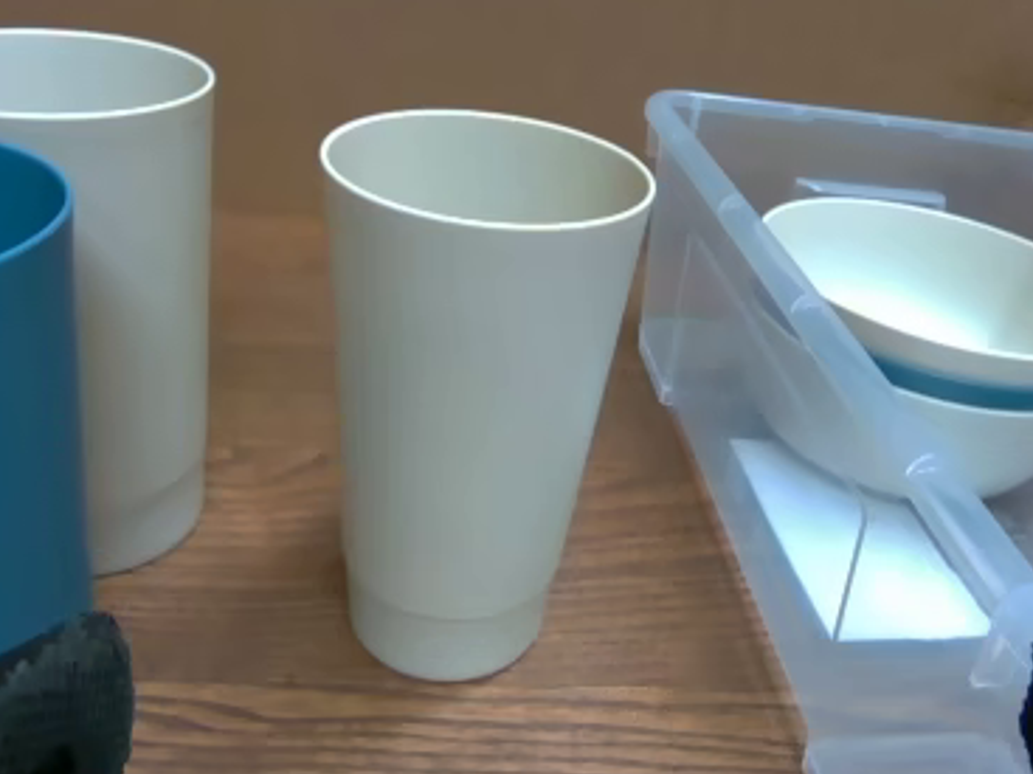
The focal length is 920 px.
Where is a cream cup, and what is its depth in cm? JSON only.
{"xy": [479, 378], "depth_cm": 23.2}
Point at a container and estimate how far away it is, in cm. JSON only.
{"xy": [952, 519], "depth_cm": 19.8}
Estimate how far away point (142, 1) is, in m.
0.528
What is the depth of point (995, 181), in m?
0.511
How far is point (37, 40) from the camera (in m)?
0.305
